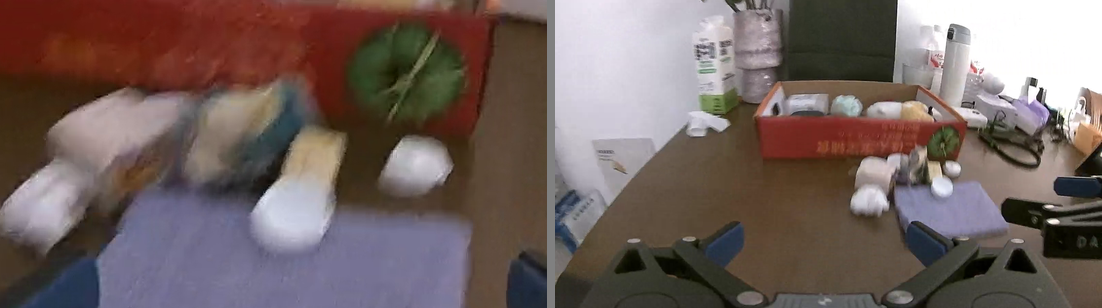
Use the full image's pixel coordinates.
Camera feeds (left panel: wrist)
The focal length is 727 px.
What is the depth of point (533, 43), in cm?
45.8
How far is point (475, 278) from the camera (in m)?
0.284
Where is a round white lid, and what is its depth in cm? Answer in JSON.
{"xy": [295, 216], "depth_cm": 29.4}
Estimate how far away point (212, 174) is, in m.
0.310
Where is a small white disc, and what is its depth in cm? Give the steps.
Location: (417, 167)
Endpoints: (388, 153), (442, 185)
Size in pixels = sqrt((442 - 388)^2 + (185 - 153)^2) = 63 px
True size: about 2.9 cm
Distance = focal length * true size / size in pixels = 727 * 2.9 / 63 = 33.5 cm
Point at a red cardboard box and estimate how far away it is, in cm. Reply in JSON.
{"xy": [207, 50], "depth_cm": 36.9}
